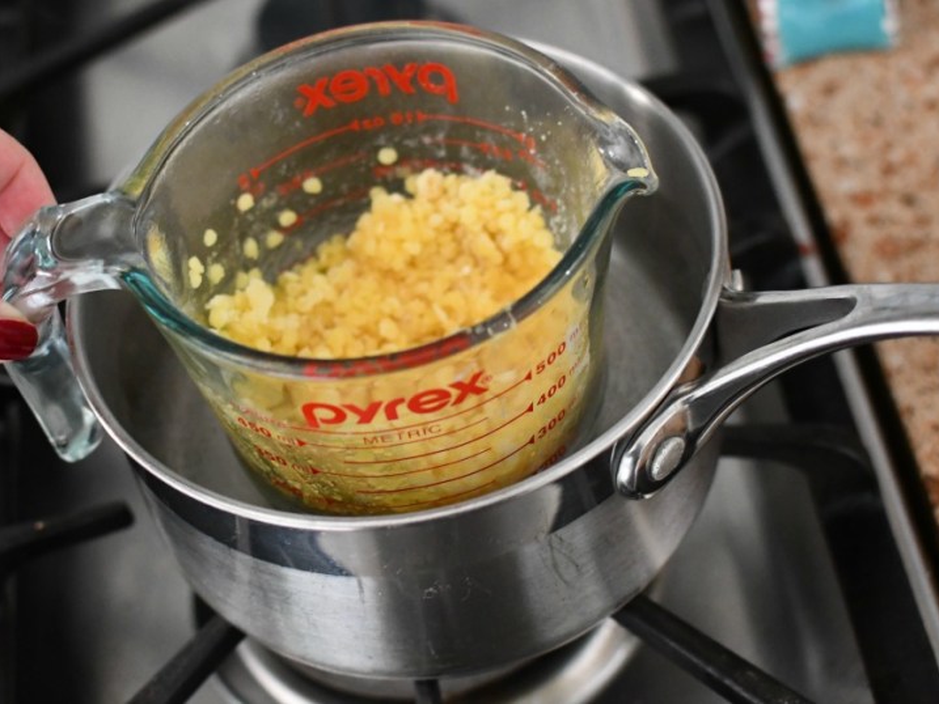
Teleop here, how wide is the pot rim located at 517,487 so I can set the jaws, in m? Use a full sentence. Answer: The pot rim located at 517,487 is roughly 0.151 m across.
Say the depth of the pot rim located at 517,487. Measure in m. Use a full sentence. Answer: The pot rim located at 517,487 is at a depth of 0.460 m.
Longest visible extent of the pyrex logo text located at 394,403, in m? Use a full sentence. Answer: From one end to the other, the pyrex logo text located at 394,403 is roughly 0.047 m.
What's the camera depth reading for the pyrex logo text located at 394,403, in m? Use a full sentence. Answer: The depth of the pyrex logo text located at 394,403 is 0.473 m.
